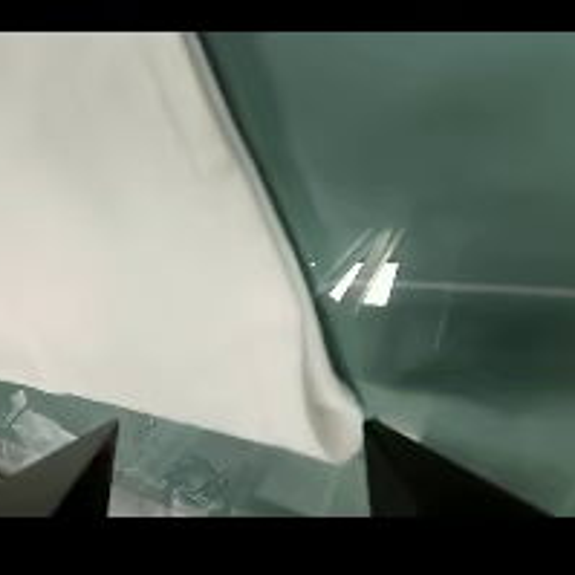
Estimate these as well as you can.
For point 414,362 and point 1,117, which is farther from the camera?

point 1,117

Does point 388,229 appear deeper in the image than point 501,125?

yes

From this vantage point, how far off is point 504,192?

approx. 0.127 m

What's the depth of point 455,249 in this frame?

approx. 0.140 m

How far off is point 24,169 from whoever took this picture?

approx. 0.204 m

